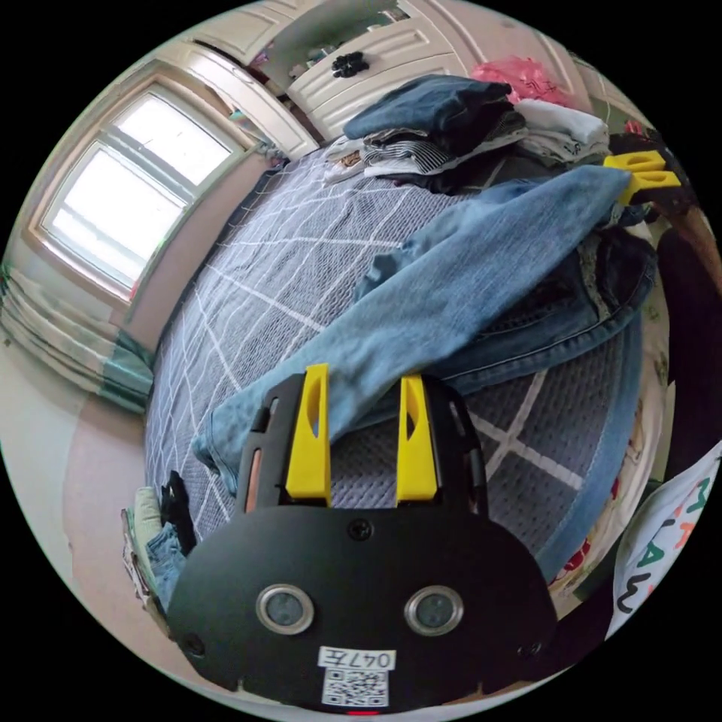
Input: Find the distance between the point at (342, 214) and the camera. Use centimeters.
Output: 41.9
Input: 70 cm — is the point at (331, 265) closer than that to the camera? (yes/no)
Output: Yes.
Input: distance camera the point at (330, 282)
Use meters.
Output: 0.344
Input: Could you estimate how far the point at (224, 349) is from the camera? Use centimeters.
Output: 46.1
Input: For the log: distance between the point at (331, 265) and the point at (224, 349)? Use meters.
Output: 0.336
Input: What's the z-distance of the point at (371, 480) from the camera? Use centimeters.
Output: 19.1
